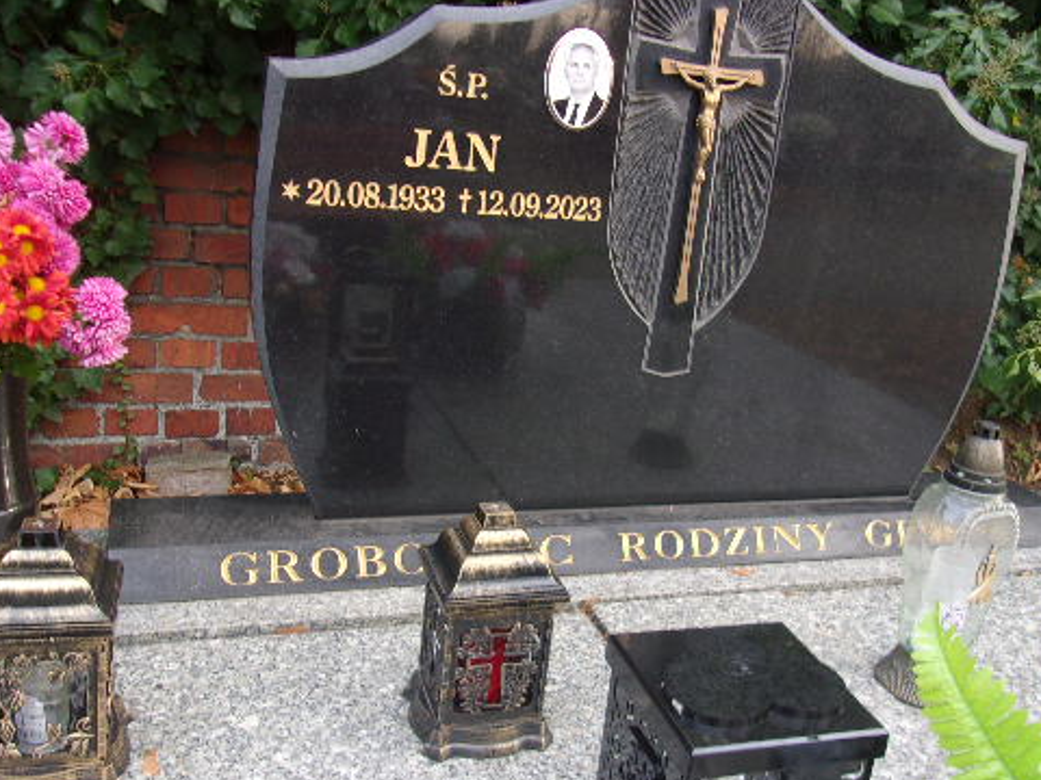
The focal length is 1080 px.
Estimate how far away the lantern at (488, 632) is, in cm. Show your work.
Edge pixels: (505, 503), (473, 757)
Physical size ≈ 26.7 cm
Size in pixels = √((505 − 473)² + (757 − 503)²) = 256 px
Depth = focal length × physical size / size in pixels = 1080 × 26.7 / 256 = 112.6 cm
